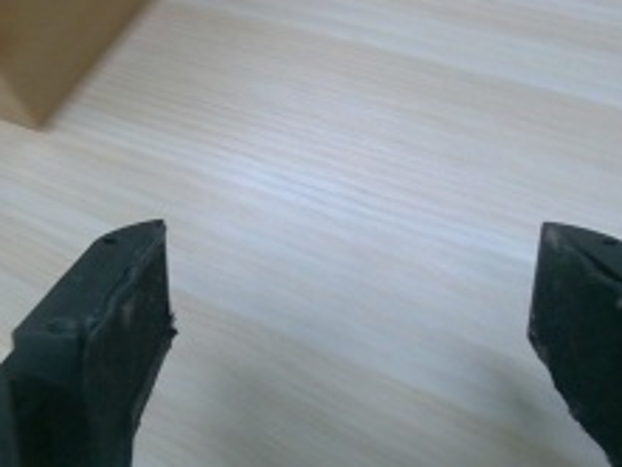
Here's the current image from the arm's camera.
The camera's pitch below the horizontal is 59°.
